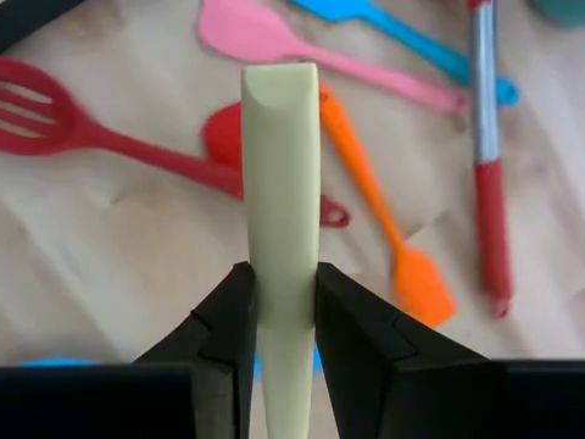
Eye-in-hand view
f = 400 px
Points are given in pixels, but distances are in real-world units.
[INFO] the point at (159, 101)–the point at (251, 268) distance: 20.7 cm
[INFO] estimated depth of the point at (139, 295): 27.3 cm
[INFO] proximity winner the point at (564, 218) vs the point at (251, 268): the point at (251, 268)
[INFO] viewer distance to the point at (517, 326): 34.6 cm
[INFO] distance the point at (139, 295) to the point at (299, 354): 19.9 cm
